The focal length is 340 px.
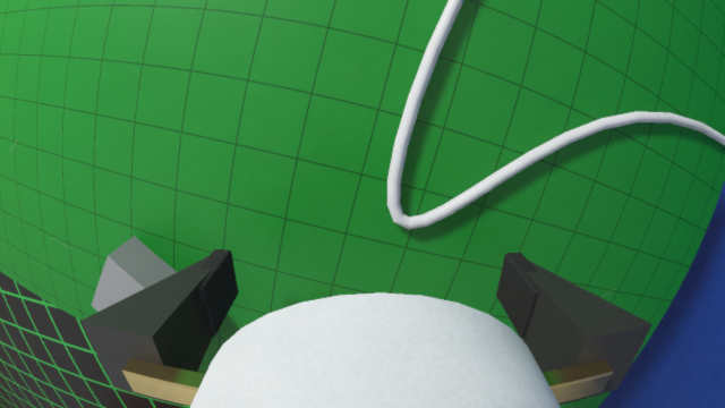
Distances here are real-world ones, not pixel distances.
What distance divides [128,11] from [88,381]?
0.888ft

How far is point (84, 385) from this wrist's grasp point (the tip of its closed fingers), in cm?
27.8

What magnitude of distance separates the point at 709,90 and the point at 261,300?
0.873ft

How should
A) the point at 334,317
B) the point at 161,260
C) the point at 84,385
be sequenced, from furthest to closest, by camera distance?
the point at 84,385, the point at 161,260, the point at 334,317

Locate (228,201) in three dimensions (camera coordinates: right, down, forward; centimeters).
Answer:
(-5.6, -0.1, 13.7)

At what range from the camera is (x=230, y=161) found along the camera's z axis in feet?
0.431

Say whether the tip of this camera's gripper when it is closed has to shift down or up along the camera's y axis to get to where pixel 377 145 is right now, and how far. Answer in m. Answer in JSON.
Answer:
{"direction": "up", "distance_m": 0.049}

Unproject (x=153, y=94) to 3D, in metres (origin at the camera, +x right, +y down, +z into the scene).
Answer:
(-0.088, -0.046, 0.122)

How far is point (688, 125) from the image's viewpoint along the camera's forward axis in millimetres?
116

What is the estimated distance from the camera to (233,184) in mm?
134

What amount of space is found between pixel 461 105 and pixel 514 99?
0.074 feet

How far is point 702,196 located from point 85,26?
1.124ft

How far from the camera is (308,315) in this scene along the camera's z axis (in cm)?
4.9

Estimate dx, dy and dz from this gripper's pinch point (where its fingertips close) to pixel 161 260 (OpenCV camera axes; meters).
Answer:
(-0.100, 0.000, 0.021)

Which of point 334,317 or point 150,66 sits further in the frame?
point 150,66

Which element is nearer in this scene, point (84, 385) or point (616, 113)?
point (616, 113)

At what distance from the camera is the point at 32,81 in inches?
4.57

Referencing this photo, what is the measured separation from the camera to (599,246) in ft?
0.467

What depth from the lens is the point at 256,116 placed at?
0.412ft

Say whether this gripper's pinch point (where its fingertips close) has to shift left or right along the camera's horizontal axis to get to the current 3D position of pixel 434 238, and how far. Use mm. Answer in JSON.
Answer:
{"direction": "right", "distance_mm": 28}

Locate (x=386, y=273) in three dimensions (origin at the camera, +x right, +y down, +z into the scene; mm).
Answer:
(11, 30, 147)

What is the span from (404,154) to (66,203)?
178 millimetres

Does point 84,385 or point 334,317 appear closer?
point 334,317

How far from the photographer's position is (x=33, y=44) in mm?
109

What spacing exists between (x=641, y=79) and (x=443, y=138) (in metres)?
0.105

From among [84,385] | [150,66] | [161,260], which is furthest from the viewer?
[84,385]

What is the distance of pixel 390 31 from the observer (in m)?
0.115
